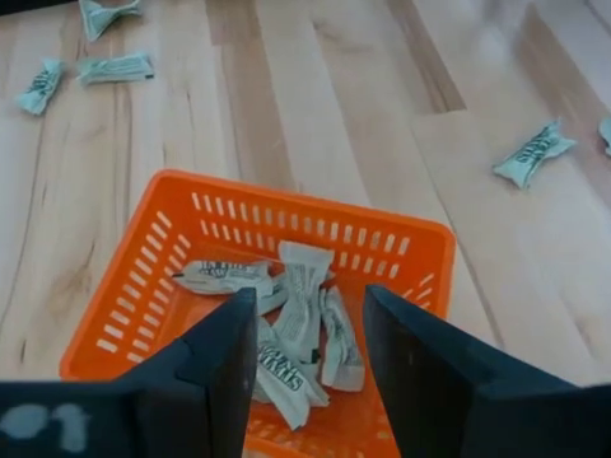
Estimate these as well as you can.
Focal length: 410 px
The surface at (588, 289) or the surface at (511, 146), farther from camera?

The surface at (511, 146), I'd say.

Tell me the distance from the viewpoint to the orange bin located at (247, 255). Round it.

It's roughly 25 cm from the lens.

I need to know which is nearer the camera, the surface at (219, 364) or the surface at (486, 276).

I'd say the surface at (219, 364).

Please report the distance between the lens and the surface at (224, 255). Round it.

Estimated at 25 cm.

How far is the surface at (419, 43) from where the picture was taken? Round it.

34 cm, roughly.

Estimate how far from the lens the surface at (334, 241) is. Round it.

The camera is 22 cm from the surface at (334, 241).

